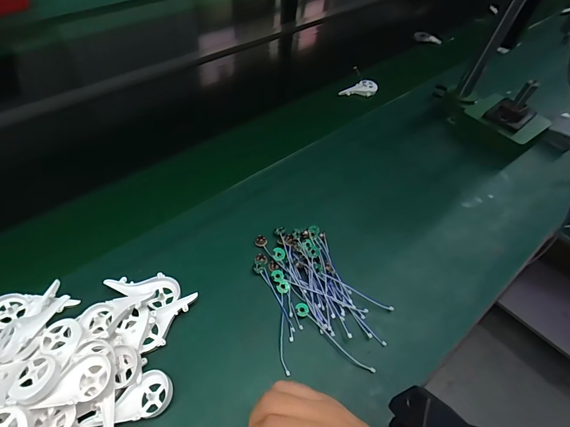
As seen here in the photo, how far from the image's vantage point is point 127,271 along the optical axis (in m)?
0.435

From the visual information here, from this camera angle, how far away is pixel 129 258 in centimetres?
45.3

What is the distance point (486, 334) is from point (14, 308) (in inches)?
53.97

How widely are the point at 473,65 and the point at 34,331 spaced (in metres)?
0.877

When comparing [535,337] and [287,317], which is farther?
[535,337]

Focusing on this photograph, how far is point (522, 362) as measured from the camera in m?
1.191

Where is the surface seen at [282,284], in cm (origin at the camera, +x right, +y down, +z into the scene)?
(-0.5, 9.7, 45.0)

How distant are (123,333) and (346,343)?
0.269 m

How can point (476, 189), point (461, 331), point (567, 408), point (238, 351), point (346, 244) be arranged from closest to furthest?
point (238, 351), point (461, 331), point (346, 244), point (476, 189), point (567, 408)

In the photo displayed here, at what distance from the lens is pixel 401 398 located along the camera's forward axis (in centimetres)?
26.7

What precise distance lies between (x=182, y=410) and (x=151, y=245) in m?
0.224

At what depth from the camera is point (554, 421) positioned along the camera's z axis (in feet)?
3.777

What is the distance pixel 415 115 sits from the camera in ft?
2.552

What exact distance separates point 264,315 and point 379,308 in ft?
0.499

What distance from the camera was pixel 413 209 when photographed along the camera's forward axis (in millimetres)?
565

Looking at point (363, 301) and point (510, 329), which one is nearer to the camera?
point (363, 301)

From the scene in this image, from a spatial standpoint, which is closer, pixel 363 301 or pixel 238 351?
pixel 238 351

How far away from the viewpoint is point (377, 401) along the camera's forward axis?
0.382 m

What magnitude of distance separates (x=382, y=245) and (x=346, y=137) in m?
0.276

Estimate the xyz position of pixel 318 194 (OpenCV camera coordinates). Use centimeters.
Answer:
(5.7, -3.4, 59.8)

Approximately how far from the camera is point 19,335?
336mm

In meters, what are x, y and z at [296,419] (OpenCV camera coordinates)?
(0.007, 0.143, 0.230)

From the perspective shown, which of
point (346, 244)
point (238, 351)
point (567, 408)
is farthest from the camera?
point (567, 408)
